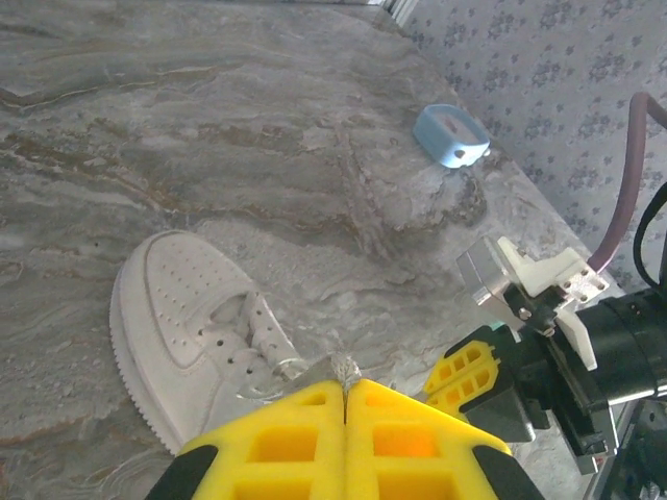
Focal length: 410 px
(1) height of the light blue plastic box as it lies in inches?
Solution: I'd say 1.9 in.
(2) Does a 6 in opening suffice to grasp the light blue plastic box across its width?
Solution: yes
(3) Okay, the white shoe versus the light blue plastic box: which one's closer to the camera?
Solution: the white shoe
